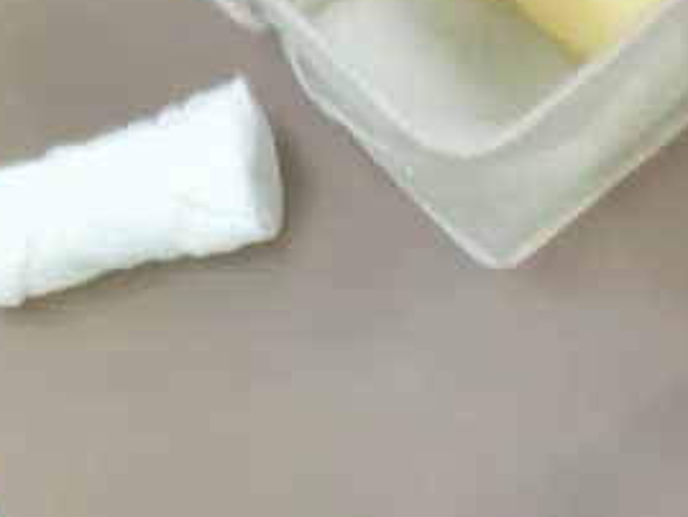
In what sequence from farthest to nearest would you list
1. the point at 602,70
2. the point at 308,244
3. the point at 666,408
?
the point at 308,244 → the point at 666,408 → the point at 602,70

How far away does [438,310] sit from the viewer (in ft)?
1.683

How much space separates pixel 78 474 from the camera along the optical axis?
53.6cm

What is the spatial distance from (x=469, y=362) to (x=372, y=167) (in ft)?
0.431

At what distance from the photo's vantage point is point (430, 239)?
527mm

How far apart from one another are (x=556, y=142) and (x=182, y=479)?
0.927ft

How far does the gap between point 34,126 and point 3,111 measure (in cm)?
3.4

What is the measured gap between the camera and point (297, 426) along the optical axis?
51.2cm

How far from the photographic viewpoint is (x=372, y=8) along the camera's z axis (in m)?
0.574

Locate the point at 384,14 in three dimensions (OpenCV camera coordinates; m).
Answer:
(0.027, -0.154, 0.571)

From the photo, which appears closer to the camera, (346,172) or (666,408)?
(666,408)

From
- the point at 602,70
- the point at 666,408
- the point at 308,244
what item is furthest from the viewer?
the point at 308,244

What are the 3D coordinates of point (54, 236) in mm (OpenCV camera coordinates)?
(-164, -14, 510)

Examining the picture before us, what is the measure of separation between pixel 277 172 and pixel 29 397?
8.35 inches

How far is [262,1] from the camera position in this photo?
1.476 ft

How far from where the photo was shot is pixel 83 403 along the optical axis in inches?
21.65

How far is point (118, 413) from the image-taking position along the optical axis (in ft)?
1.778

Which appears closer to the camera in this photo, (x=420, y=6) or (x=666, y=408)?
(x=666, y=408)

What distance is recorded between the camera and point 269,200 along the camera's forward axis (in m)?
0.519

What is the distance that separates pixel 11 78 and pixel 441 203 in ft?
1.155

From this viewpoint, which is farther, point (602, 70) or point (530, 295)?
point (530, 295)

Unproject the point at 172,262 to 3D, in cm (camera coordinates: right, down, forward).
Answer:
(-10.5, 0.2, 56.4)
